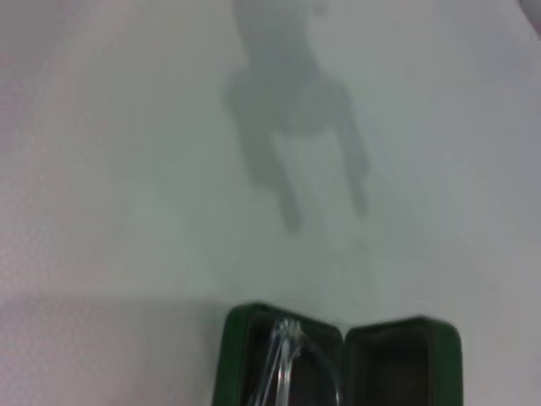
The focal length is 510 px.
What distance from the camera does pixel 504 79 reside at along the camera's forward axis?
530 mm

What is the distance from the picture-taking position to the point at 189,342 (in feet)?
0.70

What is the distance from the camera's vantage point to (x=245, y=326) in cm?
21.2

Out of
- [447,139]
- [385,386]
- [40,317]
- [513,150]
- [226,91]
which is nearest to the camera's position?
[40,317]

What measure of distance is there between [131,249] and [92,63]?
0.08 metres

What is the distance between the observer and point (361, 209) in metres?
0.32

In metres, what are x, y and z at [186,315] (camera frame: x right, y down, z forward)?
(-0.038, 0.047, 0.216)

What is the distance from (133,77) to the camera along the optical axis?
226mm

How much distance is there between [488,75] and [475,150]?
10.3 cm

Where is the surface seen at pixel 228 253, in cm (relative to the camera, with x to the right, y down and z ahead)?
(-2.2, 2.3, 23.8)

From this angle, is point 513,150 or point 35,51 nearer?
point 35,51

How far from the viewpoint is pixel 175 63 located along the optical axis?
0.24 metres

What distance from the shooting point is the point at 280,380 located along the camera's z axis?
0.701ft

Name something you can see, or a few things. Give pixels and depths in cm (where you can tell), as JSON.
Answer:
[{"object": "case", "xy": [404, 360], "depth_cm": 20.6}, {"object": "glasses", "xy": [285, 355]}]

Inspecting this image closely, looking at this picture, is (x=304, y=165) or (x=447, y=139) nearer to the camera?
(x=304, y=165)

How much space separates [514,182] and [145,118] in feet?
1.28

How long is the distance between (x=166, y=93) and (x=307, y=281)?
117mm

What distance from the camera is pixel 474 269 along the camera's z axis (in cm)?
39.7
